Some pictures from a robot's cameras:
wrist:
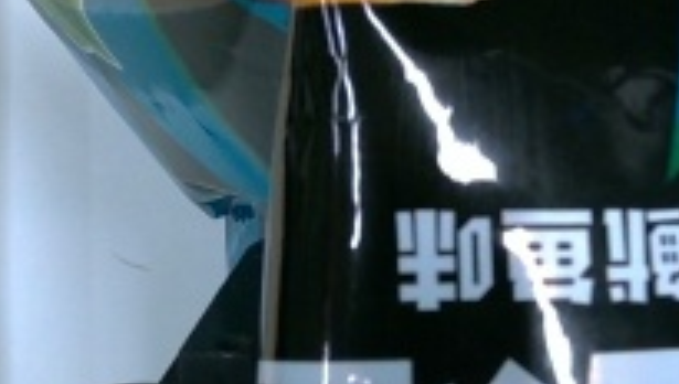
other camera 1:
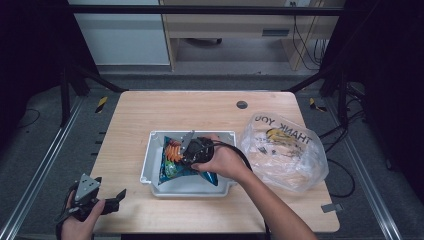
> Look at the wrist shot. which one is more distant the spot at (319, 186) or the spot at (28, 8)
The spot at (28, 8).
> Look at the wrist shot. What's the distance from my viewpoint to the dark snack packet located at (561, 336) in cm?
5.9 cm.
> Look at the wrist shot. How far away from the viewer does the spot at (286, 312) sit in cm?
6.3 cm.
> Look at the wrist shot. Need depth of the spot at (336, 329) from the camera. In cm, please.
6.1 cm.
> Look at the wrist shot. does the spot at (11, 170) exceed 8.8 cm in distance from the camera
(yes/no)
Yes.
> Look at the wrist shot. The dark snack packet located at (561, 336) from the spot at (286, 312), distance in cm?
2.4 cm.
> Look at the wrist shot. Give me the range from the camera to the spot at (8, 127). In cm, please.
16.7 cm.
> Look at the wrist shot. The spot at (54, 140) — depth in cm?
16.8 cm.
